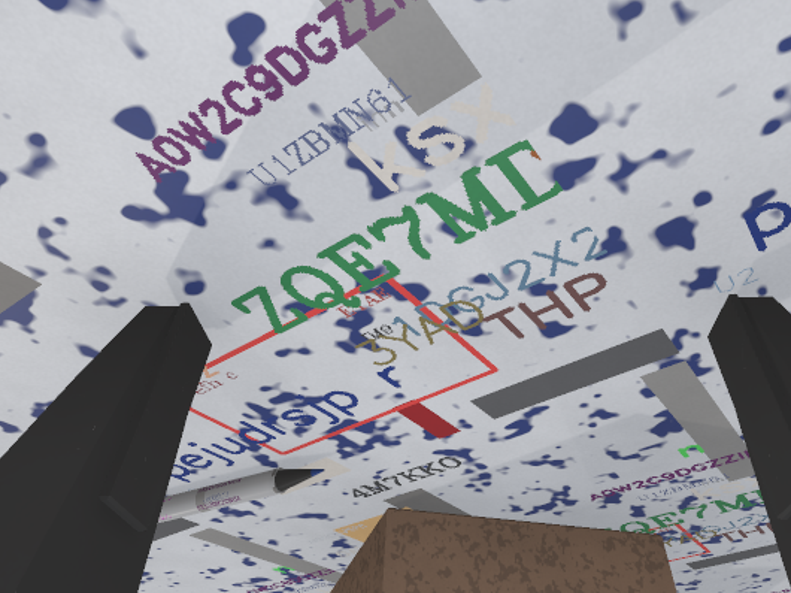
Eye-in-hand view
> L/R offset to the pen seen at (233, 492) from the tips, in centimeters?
6.9 centimeters left
